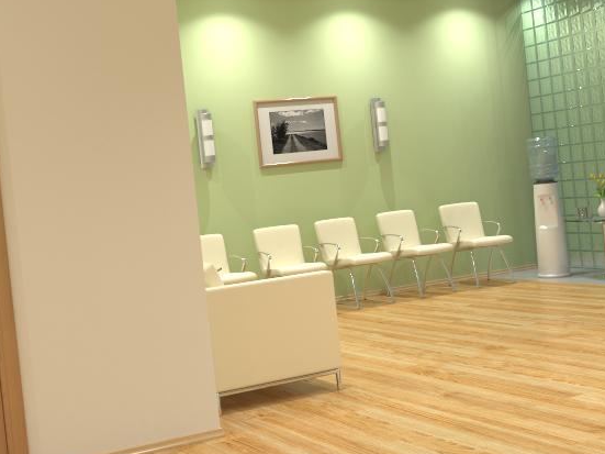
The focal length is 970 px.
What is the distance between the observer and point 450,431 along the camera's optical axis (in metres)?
4.96

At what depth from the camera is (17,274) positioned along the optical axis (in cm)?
470

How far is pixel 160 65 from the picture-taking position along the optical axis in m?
5.08

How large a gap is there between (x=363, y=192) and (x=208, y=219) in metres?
1.86

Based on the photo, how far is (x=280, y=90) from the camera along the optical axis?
10.1 metres

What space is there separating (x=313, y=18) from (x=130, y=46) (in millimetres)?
5545

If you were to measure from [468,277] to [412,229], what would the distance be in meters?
1.07

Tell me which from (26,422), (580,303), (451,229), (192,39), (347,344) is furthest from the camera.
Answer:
(451,229)

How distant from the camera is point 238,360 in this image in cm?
576

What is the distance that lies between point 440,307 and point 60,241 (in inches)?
204

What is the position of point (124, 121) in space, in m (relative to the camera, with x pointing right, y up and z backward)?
(-0.92, 0.55, -4.98)

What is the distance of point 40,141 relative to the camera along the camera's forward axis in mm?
4755

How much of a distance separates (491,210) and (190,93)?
12.9 ft

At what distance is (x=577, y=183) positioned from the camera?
36.8 ft

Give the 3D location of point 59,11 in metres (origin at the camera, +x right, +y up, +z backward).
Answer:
(-1.22, 1.09, -4.81)

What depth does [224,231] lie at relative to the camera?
977 cm

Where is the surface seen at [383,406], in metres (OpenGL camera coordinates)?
(0.46, -1.01, -5.61)

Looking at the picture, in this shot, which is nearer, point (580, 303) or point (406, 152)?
point (580, 303)

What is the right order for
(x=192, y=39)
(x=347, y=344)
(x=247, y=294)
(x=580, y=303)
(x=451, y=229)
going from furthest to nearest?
(x=451, y=229)
(x=192, y=39)
(x=580, y=303)
(x=347, y=344)
(x=247, y=294)

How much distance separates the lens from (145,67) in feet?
16.5

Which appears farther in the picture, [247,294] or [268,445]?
[247,294]

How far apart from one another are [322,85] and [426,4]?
1683 mm

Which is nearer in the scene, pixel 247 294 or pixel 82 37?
pixel 82 37
